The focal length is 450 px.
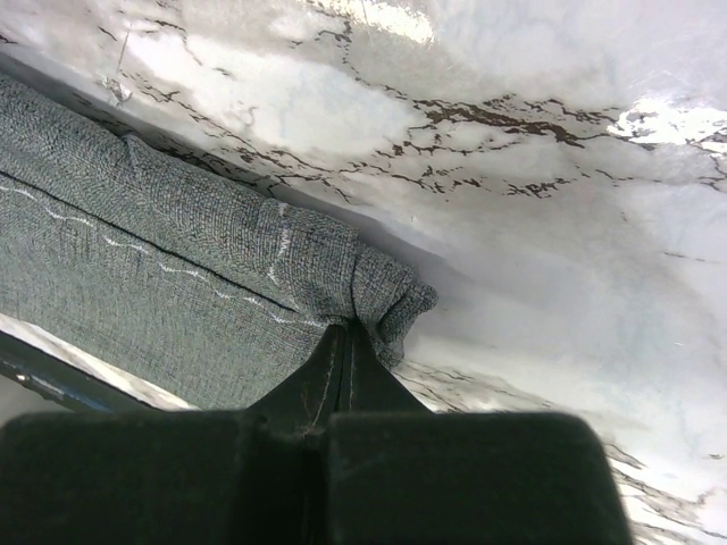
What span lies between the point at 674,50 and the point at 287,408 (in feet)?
0.290

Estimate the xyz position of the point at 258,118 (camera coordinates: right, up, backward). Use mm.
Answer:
(-27, 39, -112)

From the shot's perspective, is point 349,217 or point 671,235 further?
point 349,217

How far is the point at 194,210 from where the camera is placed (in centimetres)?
12.7

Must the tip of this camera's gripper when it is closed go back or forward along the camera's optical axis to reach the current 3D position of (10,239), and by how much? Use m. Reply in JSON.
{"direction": "forward", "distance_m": 0.037}

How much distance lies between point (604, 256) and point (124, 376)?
31.9 cm

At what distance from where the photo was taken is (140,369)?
0.775 feet

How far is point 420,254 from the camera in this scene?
12.4 centimetres

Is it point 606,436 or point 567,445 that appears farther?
point 606,436

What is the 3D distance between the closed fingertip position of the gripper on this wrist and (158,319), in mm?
97

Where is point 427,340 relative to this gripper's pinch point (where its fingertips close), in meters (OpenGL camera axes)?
(0.027, -0.002, -0.001)

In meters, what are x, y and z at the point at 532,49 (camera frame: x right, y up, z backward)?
(0.030, 0.040, -0.079)

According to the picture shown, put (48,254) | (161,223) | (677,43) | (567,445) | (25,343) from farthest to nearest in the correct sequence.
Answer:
(25,343) > (48,254) > (161,223) > (677,43) > (567,445)

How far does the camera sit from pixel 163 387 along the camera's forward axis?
0.788 feet

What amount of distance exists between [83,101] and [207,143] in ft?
0.140

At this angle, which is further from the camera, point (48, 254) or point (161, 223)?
point (48, 254)

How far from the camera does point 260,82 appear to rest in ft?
0.342

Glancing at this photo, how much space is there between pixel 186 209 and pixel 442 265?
0.245 feet

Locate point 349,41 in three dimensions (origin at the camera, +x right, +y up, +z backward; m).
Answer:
(-0.004, 0.047, -0.090)

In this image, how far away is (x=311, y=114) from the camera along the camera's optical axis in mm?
105

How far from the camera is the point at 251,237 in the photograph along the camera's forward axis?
0.125 metres

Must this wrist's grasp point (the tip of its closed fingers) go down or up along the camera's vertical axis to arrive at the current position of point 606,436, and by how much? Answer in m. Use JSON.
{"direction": "down", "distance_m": 0.036}

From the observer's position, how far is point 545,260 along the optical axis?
110 mm

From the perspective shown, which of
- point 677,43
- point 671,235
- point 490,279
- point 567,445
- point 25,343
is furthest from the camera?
point 25,343

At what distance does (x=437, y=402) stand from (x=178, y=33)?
0.488 ft

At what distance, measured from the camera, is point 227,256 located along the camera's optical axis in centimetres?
13.7

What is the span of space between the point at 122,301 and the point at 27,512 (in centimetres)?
18.6
